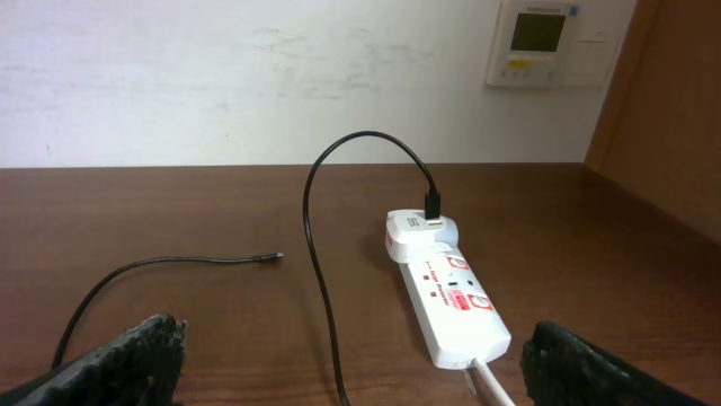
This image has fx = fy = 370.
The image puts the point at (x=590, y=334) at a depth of 325 mm.
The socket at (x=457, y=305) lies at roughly 312 mm from the camera.
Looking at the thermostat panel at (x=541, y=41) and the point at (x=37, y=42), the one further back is the thermostat panel at (x=541, y=41).
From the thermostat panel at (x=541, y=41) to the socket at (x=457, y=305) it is 481 mm.
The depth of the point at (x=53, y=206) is 468 mm.
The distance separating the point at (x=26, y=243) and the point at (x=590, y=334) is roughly 584 mm.
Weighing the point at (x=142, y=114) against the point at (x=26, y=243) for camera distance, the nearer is the point at (x=26, y=243).
